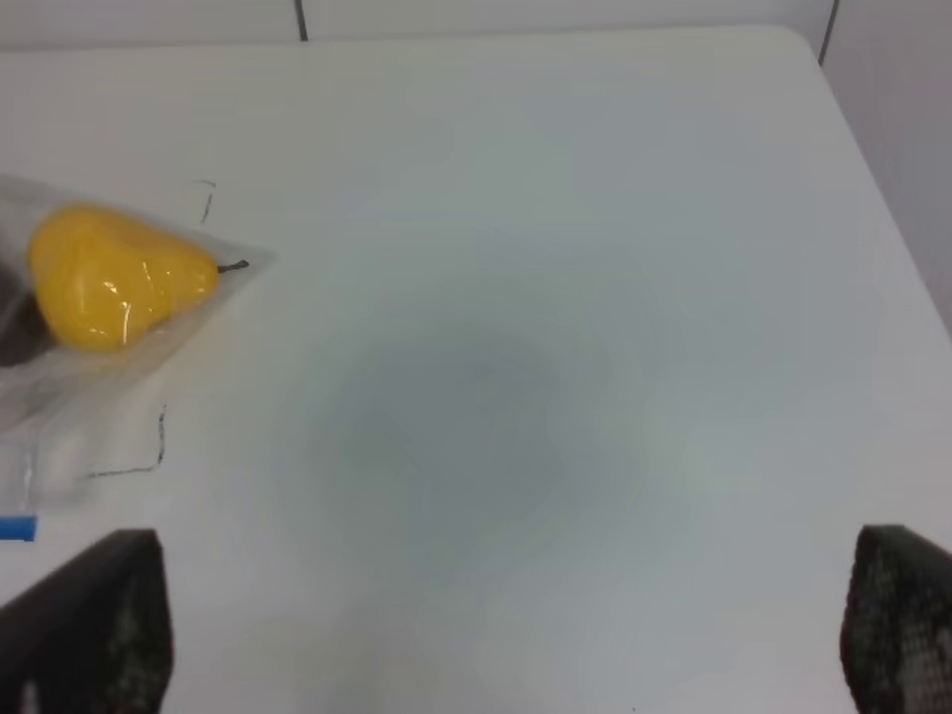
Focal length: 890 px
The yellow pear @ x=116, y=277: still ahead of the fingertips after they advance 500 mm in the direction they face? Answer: no
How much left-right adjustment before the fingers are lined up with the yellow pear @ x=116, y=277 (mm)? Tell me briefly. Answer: Just about 188 mm left.
